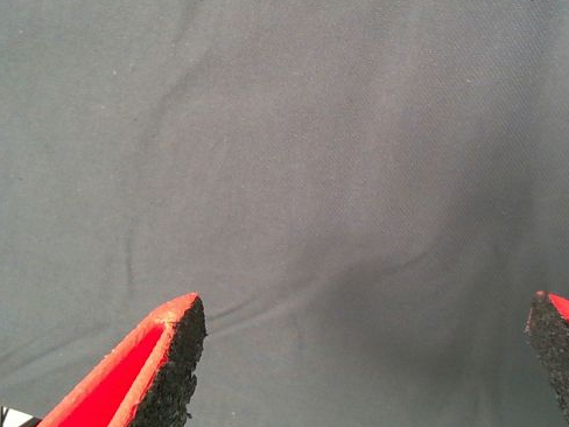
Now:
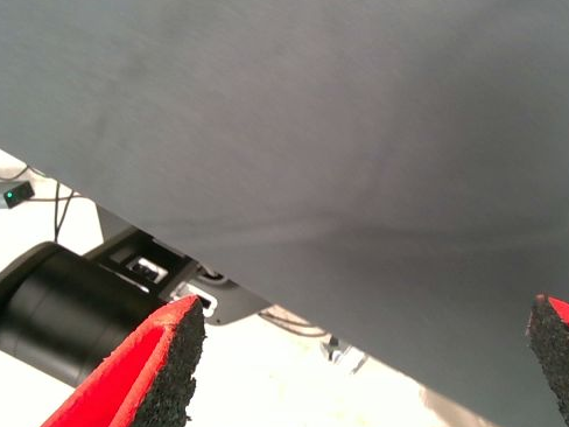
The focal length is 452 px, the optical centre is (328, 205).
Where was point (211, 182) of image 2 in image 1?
out of view
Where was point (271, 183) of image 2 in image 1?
[47, 306]
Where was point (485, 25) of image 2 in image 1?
[170, 114]
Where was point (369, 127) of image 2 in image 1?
[111, 230]
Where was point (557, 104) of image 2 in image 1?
[260, 165]
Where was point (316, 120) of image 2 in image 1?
[65, 235]
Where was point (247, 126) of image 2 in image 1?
[10, 256]
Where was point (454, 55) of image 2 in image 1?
[155, 146]
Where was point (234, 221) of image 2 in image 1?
[27, 353]
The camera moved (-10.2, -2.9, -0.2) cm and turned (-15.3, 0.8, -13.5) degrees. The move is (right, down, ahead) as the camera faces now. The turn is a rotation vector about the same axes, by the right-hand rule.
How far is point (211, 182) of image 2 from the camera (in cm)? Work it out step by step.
Match in image 1: out of view, so can't triangulate
Estimated depth ≈ 20.0 cm
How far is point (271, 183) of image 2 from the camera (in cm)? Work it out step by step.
Match in image 1: (47, 306)
Lens distortion: small
Without the rotation = (47, 306) rotated by (15.3, -0.8, 13.5) degrees = (38, 116)
Shift in x = 38 - 271 = -233 px
Pixels from centre = 38 - 328 = -290 px
Depth = (focal length × move right - pixels from centre × move ahead) / shift = (452 × (-10.2) - (-290) × (-0.2)) / (-233) = (-4610.4 - 58) / (-233) = -4668.4 / (-233) = 20.0 cm
